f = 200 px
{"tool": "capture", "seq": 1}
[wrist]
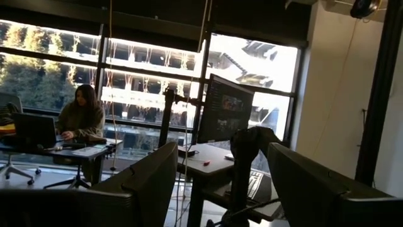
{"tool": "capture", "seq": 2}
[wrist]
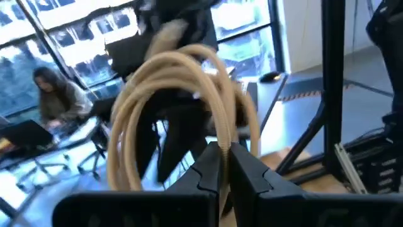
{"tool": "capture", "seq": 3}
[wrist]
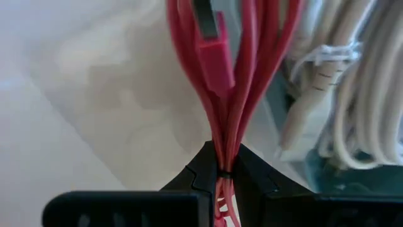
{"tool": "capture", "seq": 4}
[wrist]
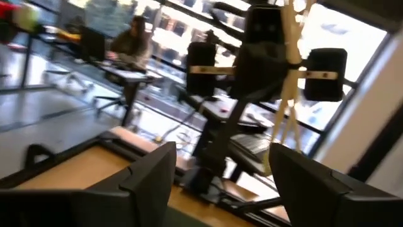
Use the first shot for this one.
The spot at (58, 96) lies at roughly 9.4 feet from the camera.
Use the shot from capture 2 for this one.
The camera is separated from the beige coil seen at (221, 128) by 0.3 feet.
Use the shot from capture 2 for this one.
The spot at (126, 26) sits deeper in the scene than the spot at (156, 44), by 8.1 feet.
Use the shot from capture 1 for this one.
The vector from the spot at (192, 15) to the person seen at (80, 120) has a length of 6.9 feet.
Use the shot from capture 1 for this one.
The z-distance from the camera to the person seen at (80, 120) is 6.7 feet.
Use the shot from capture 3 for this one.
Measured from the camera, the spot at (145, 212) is 0.1 feet away.
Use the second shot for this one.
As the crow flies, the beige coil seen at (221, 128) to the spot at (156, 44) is 0.4 feet.
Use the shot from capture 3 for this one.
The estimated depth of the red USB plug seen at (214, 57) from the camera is 0.2 feet.
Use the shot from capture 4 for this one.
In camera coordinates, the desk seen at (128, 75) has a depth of 6.2 feet.
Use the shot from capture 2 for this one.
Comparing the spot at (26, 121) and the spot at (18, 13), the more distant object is the spot at (18, 13).
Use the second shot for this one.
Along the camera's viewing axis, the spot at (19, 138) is 5.6 feet out.
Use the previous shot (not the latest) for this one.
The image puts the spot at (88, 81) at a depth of 0.5 feet.
